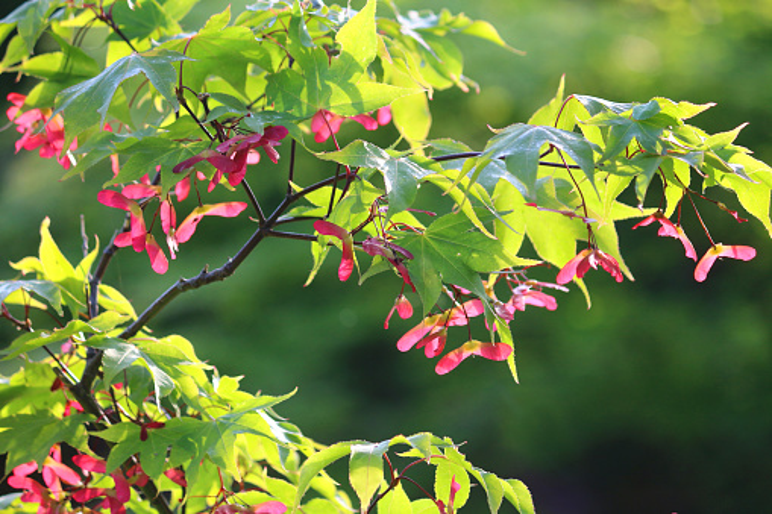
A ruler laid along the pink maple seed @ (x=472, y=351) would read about 3cm.
